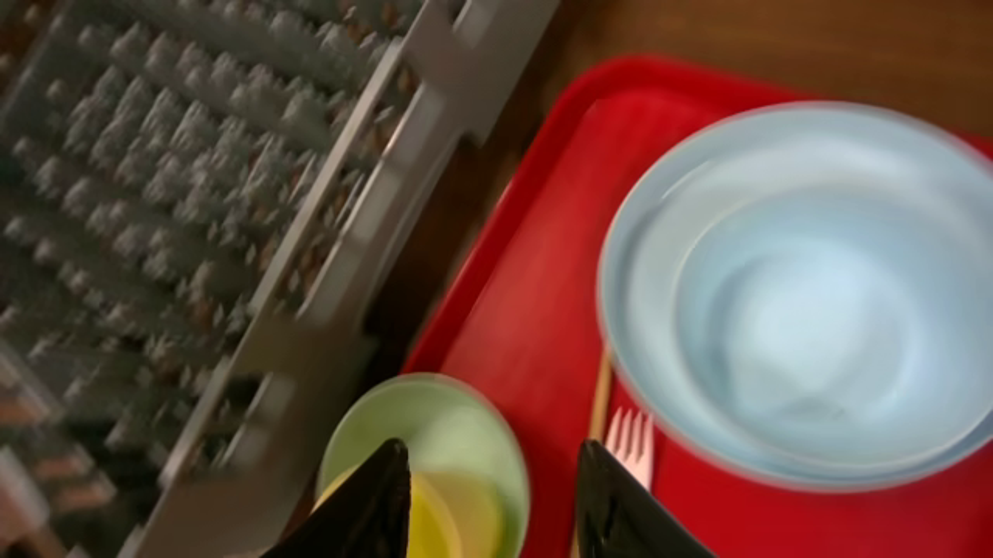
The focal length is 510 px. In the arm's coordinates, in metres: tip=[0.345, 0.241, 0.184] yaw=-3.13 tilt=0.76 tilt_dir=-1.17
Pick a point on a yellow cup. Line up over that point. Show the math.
Yellow cup: at (456, 510)
Where the gripper would land: (611, 431)
Error right in the picture ≈ -0.066 m
Error up in the picture ≈ -0.035 m
Picture right, in the arm's axes = (cos(yaw), sin(yaw)) = (cos(-3.13), sin(-3.13)) = (-1.000, -0.012)
Picture up, in the arm's axes = (-sin(yaw), cos(yaw)) = (0.012, -1.000)
Move = error right × picture right + error up × picture up = -0.066 × (-1.000, -0.012) + (-0.035) × (0.012, -1.000) = (0.066, 0.036) m
New position = tip + move = (0.345, 0.241) + (0.066, 0.036) = (0.411, 0.277) m
Distance to move = √(0.066² + 0.036²) = 0.075 m
Lined up to begin with (within 0.02 m)? 0.075 ≥ 0.02, so no
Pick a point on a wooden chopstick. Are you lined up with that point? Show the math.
Wooden chopstick: at (601, 394)
Where the gripper would land: (611, 431)
Error right in the picture ≈ -0.005 m
Error up in the picture ≈ 0.019 m
Picture right, in the arm's axes = (cos(yaw), sin(yaw)) = (cos(-3.13), sin(-3.13)) = (-1.000, -0.012)
Picture up, in the arm's axes = (-sin(yaw), cos(yaw)) = (0.012, -1.000)
Move = error right × picture right + error up × picture up = -0.005 × (-1.000, -0.012) + 0.019 × (0.012, -1.000) = (0.005, -0.019) m
New position = tip + move = (0.345, 0.241) + (0.005, -0.019) = (0.350, 0.222) m
Distance to move = √(0.005² + (-0.019)²) = 0.01965 m
Lined up (within 0.02 m)? 0.01965 < 0.02, so yes
